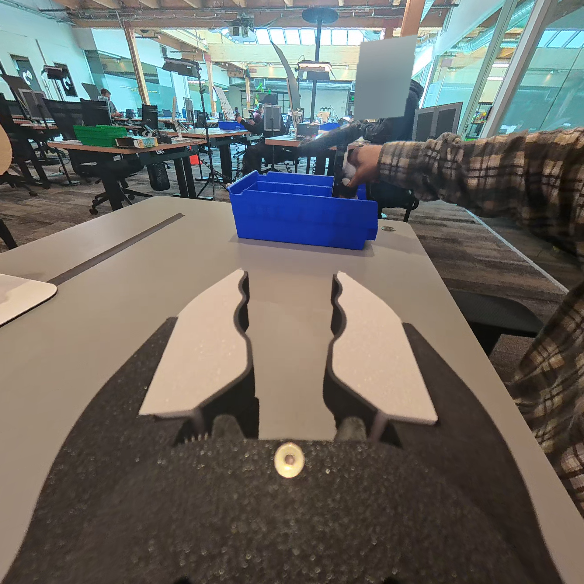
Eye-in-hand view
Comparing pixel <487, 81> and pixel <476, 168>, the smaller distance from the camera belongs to pixel <476, 168>.
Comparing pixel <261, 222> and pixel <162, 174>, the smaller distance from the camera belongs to pixel <261, 222>.
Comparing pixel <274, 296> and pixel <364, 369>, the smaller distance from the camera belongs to pixel <364, 369>.
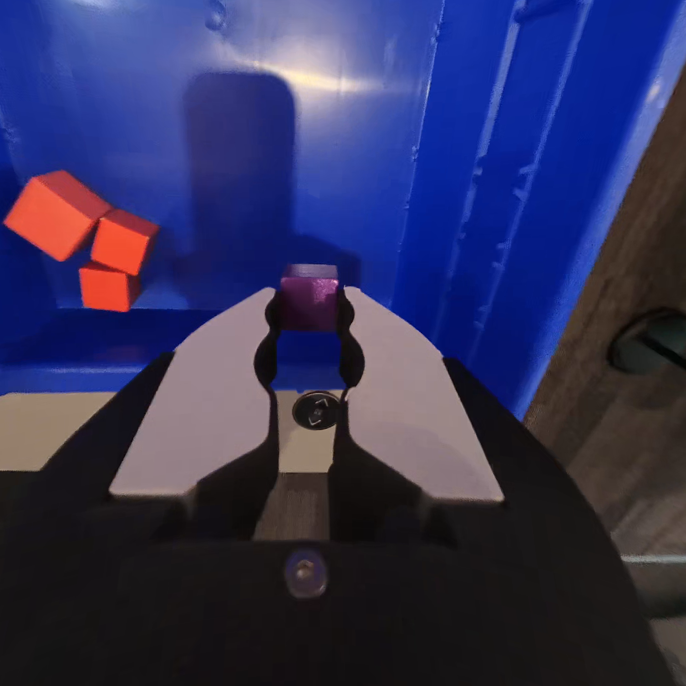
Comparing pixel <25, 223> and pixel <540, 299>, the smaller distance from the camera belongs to pixel <540, 299>.
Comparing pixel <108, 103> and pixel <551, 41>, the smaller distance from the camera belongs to pixel <551, 41>.
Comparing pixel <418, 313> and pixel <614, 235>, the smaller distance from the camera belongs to pixel <418, 313>.
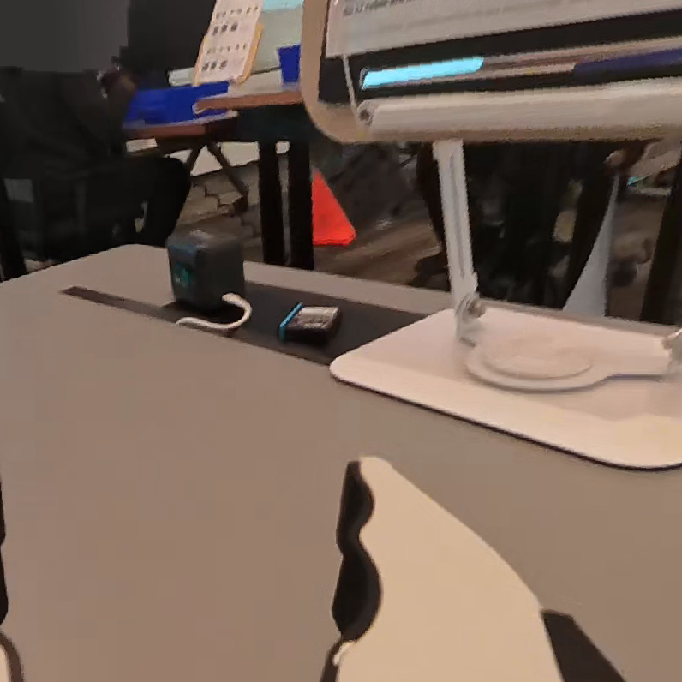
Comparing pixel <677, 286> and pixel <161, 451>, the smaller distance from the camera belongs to pixel <161, 451>.
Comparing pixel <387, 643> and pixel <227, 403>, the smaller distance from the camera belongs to pixel <387, 643>.
